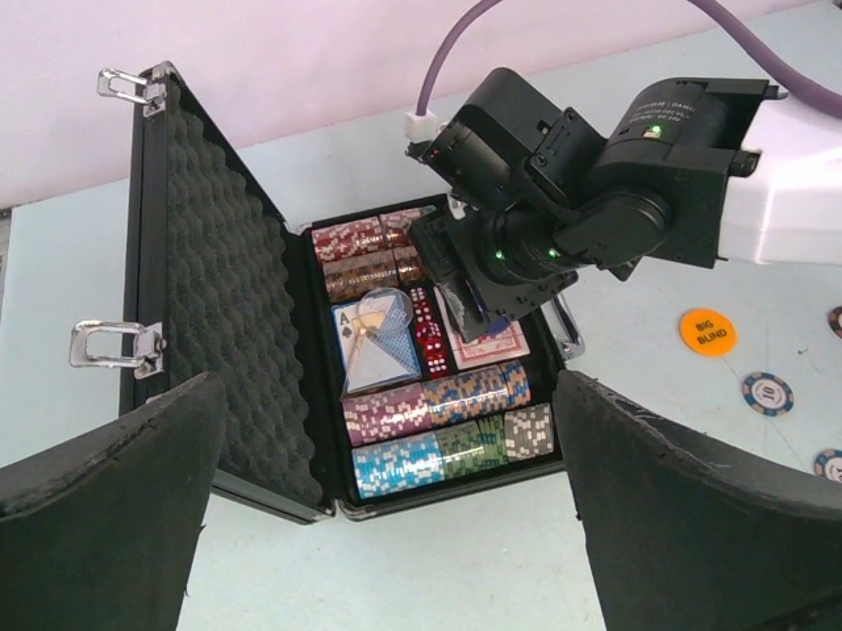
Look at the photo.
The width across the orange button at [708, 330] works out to 5.2 centimeters.
